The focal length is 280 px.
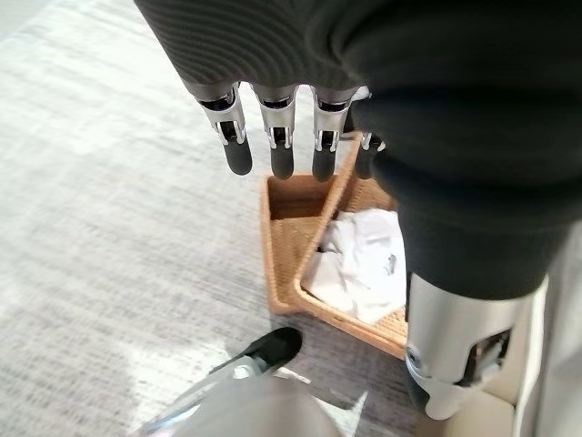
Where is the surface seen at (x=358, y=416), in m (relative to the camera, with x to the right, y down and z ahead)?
(0.121, 0.380, 0.586)

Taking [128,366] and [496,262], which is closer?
[496,262]

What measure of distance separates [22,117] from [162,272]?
0.545 m

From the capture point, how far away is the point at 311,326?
25.09 inches

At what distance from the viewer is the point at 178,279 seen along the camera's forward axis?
633 mm

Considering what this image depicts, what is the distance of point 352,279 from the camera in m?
0.483

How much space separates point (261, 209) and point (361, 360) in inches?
16.24

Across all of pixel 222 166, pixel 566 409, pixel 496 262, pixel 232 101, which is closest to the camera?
pixel 496 262

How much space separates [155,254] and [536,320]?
0.727 m

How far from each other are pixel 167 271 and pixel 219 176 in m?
0.272

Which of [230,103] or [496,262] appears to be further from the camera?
[230,103]

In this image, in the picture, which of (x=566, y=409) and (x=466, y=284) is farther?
(x=566, y=409)

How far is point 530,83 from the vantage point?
43mm

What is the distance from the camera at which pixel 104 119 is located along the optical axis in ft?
2.432

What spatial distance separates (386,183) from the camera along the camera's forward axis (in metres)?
0.069

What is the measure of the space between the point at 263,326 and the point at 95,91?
30.21 inches

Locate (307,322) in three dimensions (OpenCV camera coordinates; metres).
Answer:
(0.018, 0.204, 0.639)

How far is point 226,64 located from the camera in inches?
3.04

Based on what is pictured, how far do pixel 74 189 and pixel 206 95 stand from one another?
0.751m

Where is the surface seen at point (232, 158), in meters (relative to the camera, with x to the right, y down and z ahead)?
(-0.038, -0.042, 0.160)

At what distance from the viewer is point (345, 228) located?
51.4 cm

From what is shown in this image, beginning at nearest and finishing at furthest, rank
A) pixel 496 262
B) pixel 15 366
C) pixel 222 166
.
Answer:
pixel 496 262, pixel 15 366, pixel 222 166

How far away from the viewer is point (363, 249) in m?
0.492
